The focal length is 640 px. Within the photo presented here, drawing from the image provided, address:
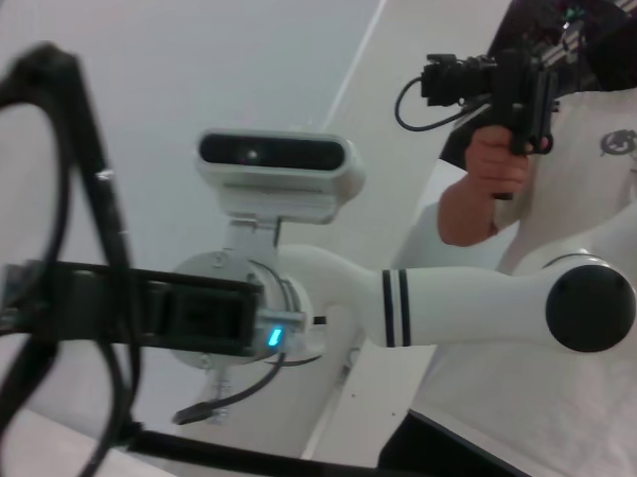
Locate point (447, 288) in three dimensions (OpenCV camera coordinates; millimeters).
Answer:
(91, 36, 459)

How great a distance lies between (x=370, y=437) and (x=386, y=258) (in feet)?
1.624

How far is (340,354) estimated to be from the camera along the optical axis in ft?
5.812

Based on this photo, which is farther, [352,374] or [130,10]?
[352,374]

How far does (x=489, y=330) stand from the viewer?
0.450 metres

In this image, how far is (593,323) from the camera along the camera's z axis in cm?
42.9

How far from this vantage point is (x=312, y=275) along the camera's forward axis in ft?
1.481

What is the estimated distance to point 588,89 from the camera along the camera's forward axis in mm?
1150

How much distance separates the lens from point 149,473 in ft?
2.231

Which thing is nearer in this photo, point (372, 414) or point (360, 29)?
point (360, 29)

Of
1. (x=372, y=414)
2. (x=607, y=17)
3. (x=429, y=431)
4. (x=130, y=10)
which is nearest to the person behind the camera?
(x=130, y=10)

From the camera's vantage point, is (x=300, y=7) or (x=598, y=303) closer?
(x=598, y=303)

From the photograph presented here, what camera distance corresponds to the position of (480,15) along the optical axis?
1.936 m

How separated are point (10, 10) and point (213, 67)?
235 mm

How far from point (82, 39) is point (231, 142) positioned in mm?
504

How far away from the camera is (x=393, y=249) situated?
1855 millimetres

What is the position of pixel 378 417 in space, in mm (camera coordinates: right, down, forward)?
(157, 466, 1684)

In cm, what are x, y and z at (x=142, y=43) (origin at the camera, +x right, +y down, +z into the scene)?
(-20.3, -22.5, 75.0)

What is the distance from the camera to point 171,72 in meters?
0.752

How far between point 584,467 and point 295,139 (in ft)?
2.182

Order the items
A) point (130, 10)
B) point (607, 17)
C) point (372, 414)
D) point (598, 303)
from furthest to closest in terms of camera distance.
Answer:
point (372, 414) → point (607, 17) → point (130, 10) → point (598, 303)

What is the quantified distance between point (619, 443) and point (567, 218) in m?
0.306

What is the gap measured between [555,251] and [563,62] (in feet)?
2.644
